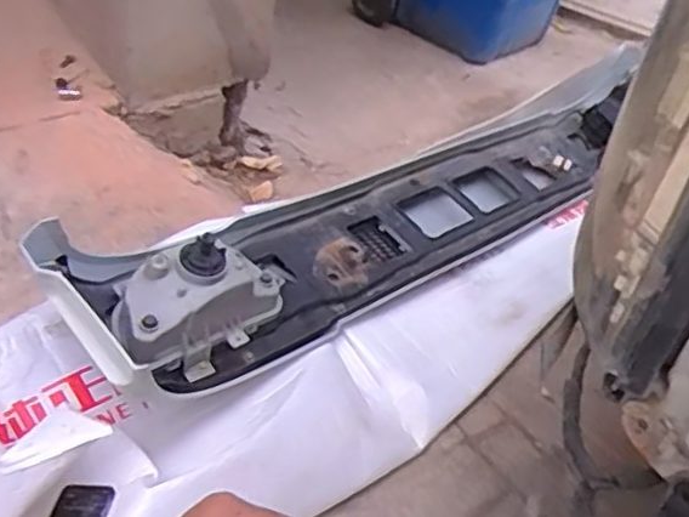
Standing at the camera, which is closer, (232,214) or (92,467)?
(92,467)

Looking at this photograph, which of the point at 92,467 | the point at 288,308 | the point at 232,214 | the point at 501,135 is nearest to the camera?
the point at 92,467

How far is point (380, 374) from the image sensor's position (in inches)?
51.11

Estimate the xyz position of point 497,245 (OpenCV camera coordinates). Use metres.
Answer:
(0.325, -0.027, 1.641)

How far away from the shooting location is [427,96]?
7.324 feet

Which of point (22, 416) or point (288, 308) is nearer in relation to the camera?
point (22, 416)

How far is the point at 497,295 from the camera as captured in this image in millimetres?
1528

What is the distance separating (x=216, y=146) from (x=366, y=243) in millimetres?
542

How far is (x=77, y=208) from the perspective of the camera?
53.88 inches

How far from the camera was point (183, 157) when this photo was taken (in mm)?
1695

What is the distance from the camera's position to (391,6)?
8.460 feet

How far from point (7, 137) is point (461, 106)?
49.96 inches

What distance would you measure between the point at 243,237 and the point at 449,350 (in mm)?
420

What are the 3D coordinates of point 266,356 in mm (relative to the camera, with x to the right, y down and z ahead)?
(-122, 152, 1200)

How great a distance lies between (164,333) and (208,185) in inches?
26.13

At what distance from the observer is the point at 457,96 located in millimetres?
2272

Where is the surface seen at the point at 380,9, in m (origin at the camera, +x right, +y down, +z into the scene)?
(0.119, -0.828, 2.568)

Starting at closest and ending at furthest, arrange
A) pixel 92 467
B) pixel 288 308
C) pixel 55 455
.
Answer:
pixel 55 455, pixel 92 467, pixel 288 308

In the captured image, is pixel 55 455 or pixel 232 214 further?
pixel 232 214

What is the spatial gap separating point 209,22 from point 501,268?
79.0 centimetres

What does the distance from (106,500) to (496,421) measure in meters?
0.663

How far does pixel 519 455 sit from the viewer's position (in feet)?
4.179

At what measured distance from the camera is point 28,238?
3.409 feet
